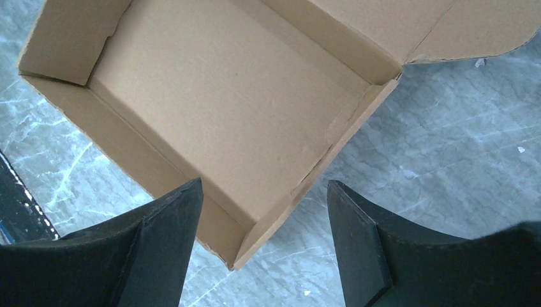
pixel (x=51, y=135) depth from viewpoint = 12.4 inches
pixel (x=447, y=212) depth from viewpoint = 9.2 inches
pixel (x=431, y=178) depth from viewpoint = 9.2 inches
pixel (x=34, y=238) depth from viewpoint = 13.1 inches
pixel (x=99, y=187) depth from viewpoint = 12.1 inches
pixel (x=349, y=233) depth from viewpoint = 4.1 inches
